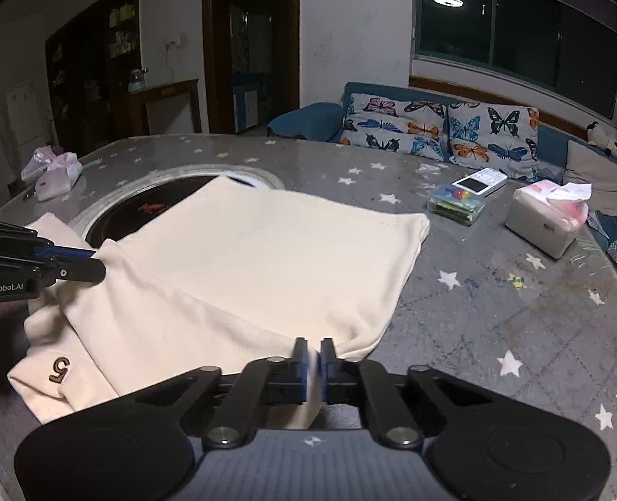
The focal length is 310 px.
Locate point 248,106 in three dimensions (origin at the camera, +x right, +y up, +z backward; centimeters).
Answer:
(-69.6, 168.2, -321.5)

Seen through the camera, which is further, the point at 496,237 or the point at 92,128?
the point at 92,128

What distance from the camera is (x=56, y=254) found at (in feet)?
0.538

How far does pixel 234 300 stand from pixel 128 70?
3.457 m

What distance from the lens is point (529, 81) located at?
1825 mm

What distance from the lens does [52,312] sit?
17.4 cm

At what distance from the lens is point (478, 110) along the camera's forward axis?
149.2 cm

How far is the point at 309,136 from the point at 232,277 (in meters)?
1.286

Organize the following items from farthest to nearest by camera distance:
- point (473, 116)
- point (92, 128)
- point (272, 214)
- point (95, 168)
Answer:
point (92, 128) → point (473, 116) → point (95, 168) → point (272, 214)

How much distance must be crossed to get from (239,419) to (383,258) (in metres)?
0.216

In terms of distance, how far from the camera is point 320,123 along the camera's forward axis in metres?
1.506

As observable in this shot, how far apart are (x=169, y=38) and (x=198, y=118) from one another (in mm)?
877

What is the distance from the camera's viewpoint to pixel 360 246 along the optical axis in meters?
0.272

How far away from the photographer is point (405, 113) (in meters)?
1.648

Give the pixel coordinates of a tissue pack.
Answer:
(56, 175)

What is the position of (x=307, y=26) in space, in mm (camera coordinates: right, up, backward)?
(-14, 1597, -1733)

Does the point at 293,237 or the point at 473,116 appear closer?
the point at 293,237

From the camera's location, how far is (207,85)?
223.9cm
